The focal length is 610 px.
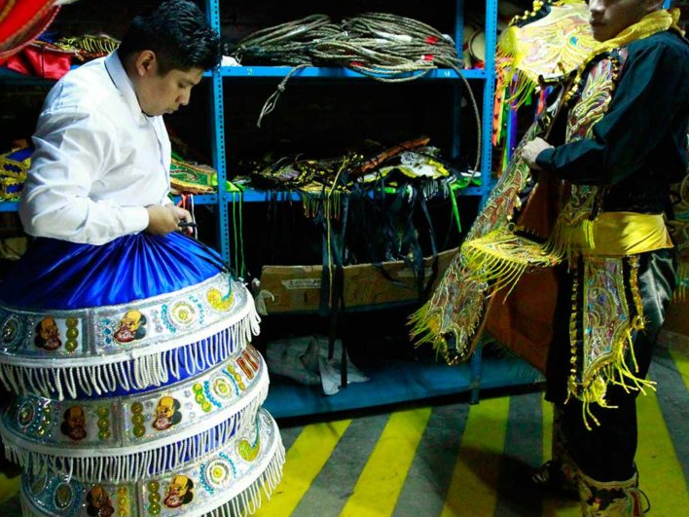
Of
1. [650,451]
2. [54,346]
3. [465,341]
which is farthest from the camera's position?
[650,451]

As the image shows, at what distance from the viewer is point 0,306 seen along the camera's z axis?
4.78 feet

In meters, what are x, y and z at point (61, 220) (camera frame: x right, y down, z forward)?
(-0.58, -0.08, 1.24)

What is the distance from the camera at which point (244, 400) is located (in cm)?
149

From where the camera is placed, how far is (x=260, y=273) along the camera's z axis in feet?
8.69

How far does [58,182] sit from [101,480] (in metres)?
0.68

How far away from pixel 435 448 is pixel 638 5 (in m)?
1.76

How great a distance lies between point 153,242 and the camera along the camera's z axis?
149cm

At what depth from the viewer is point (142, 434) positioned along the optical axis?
4.48ft

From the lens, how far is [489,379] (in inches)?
117

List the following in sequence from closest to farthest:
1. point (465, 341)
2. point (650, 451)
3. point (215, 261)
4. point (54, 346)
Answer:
point (54, 346)
point (215, 261)
point (465, 341)
point (650, 451)

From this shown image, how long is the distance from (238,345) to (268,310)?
39.6 inches

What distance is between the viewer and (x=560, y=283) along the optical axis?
1.87 meters

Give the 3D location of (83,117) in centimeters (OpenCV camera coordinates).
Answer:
(-56, -30, 128)

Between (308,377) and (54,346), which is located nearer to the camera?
(54,346)

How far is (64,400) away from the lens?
1380 millimetres

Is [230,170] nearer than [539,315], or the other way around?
[539,315]

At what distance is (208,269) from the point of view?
154 cm

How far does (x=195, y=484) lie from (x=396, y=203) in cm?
153

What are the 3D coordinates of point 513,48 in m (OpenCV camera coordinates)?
(0.60, -0.75, 2.18)

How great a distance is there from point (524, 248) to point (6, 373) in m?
1.42

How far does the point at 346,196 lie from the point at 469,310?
2.64ft
